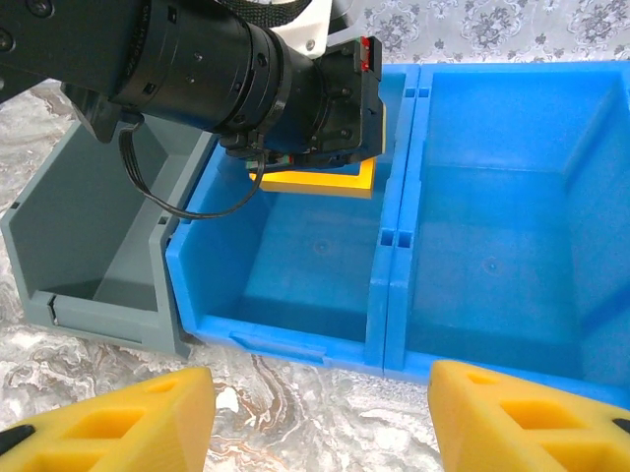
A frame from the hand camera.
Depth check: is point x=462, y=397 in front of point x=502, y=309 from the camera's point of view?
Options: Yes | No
Yes
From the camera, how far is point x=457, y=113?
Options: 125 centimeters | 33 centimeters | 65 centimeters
33 centimeters
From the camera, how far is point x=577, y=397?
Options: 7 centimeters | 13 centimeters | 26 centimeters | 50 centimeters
7 centimeters
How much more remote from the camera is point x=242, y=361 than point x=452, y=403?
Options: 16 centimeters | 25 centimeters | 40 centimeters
25 centimeters
